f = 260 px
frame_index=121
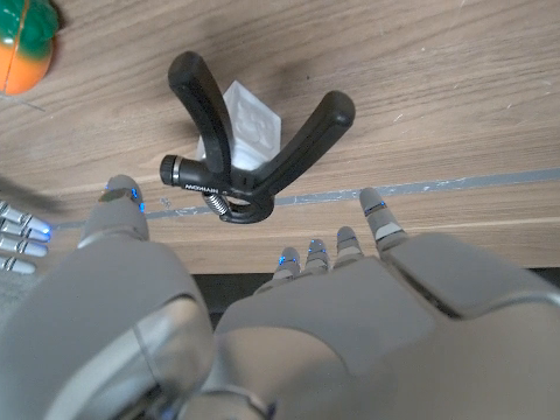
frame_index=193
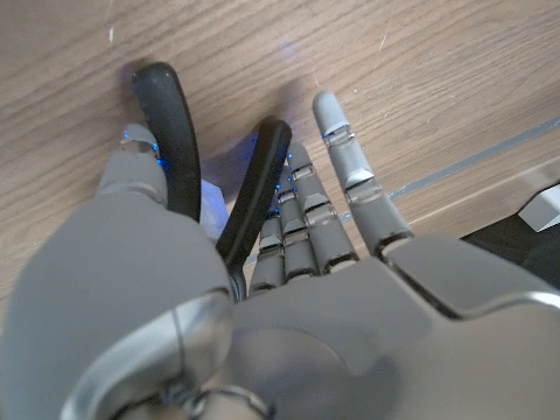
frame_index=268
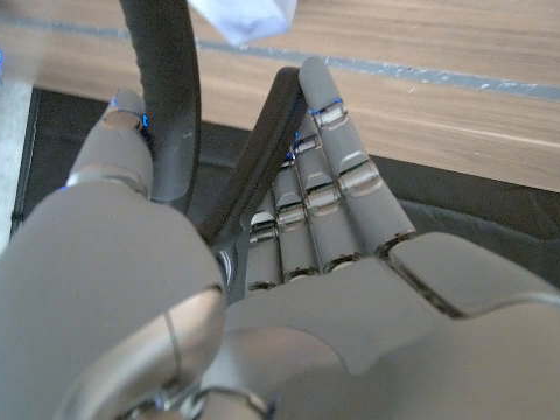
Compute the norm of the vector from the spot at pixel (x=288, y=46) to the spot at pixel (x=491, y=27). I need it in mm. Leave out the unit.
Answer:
161
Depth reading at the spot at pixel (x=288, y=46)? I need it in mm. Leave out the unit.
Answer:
269
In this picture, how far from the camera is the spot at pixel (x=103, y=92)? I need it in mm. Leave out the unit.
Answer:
540
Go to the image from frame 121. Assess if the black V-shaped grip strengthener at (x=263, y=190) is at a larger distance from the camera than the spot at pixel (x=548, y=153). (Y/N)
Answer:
N
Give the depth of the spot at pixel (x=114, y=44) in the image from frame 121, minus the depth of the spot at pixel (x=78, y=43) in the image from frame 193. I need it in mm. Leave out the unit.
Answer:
73
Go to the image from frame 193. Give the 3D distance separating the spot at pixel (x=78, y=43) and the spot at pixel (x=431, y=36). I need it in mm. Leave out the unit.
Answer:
204
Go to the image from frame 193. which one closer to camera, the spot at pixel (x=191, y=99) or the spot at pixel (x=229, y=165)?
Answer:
spot at pixel (x=191, y=99)
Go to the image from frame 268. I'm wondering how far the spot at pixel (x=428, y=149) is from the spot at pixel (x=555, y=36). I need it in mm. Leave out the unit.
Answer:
246
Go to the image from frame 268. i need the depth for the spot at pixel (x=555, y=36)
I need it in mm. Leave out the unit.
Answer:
200
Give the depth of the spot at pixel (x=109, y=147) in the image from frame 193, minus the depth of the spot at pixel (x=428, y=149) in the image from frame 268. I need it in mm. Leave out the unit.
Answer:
-290
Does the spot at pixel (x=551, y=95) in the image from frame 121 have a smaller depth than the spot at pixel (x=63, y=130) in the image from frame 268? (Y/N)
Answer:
Y
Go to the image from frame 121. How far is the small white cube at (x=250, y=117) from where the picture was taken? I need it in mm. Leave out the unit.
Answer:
201
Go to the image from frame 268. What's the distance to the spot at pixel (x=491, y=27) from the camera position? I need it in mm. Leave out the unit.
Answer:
202
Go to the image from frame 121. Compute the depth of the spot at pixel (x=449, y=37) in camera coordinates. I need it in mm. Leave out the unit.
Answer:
181
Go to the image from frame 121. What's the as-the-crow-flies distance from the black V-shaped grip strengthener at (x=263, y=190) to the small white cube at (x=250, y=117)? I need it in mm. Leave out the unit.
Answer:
54
